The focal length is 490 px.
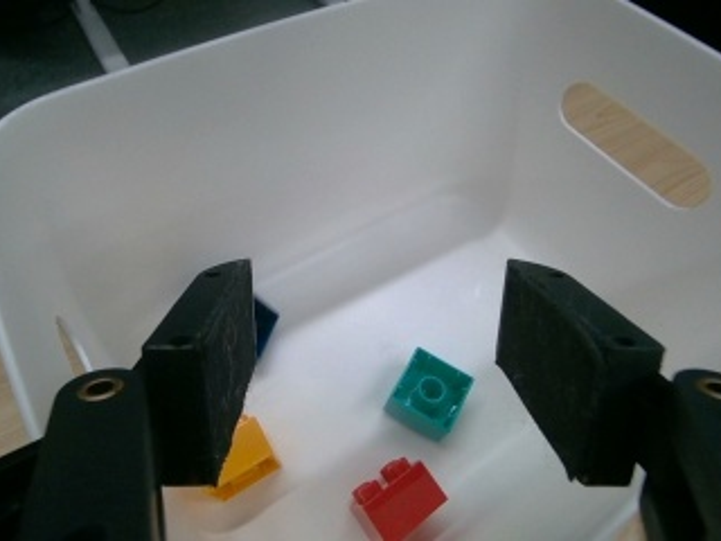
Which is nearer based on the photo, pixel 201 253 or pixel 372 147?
pixel 201 253

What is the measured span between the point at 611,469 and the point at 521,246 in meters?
0.253

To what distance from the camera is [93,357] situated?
0.179 m

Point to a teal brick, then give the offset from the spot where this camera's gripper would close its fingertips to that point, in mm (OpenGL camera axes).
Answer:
(429,393), offset (31, -53, -131)

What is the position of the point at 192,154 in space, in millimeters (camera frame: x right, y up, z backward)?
(-69, 47, -196)

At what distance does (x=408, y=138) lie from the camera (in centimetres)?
27.7

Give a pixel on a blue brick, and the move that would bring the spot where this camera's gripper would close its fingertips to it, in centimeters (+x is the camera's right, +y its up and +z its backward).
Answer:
(266, 325), offset (-5.3, -2.2, -14.6)

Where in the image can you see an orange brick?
[244,454]

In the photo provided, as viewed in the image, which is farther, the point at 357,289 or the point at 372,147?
the point at 357,289

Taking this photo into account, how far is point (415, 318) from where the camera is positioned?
283mm

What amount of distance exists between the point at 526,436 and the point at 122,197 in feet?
0.720

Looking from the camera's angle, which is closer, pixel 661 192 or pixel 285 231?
pixel 285 231

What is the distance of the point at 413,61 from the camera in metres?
0.237

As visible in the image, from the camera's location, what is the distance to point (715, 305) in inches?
8.82

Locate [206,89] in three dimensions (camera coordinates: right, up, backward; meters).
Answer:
(-0.058, 0.068, -0.179)

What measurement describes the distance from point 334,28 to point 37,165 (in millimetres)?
122

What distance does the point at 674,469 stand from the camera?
0.214 feet

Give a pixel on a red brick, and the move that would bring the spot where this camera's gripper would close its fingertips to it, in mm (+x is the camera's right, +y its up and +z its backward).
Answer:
(399, 499), offset (13, -88, -92)

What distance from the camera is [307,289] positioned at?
0.282 m

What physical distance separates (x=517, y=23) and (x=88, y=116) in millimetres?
203

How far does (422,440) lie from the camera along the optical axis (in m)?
0.244
